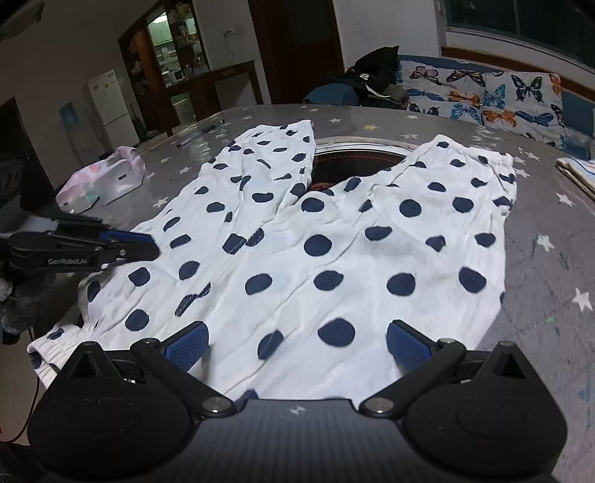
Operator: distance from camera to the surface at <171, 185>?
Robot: 385 mm
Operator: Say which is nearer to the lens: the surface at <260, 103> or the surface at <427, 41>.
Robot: the surface at <427, 41>
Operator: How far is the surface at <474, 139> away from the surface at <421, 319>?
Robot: 360 mm
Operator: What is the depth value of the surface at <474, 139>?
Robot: 343 mm
